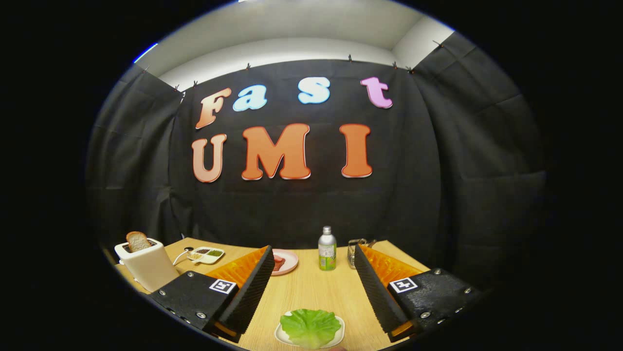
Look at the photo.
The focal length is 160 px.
distance from camera to the divided dish? [cm] Return JSON.
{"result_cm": 49.0}
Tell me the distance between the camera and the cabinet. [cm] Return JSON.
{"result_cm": null}
how far away is the surface at <350, 98> from the camera in this shot
[cm] Return JSON.
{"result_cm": 78.2}
Where in the image do you see the green-labelled bottle, and how far from the camera (in cm)? Return JSON.
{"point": [327, 248], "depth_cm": 44.8}
Does the photo show a pink plate? Return JSON.
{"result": true}
